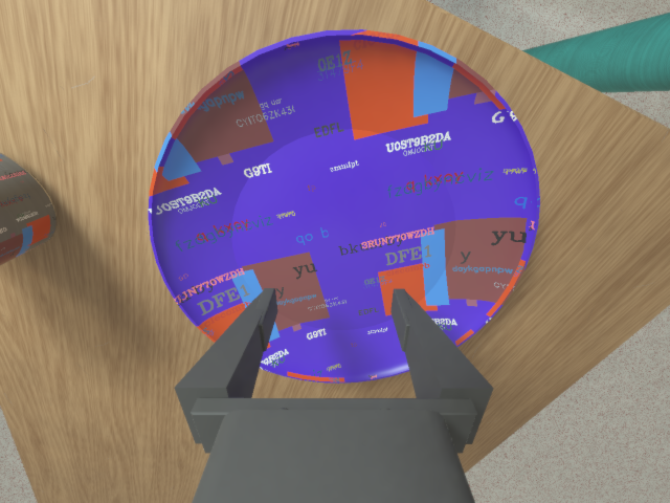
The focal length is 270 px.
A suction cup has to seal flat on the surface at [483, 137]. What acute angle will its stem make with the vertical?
28 deg
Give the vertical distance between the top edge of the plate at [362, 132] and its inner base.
2.3 centimetres
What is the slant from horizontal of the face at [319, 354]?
24 deg
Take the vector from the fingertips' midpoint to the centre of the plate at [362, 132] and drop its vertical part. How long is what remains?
1.1 centimetres
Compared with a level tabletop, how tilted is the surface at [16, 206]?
90 deg
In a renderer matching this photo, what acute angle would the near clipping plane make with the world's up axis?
61 deg
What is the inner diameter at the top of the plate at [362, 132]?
25.8 centimetres
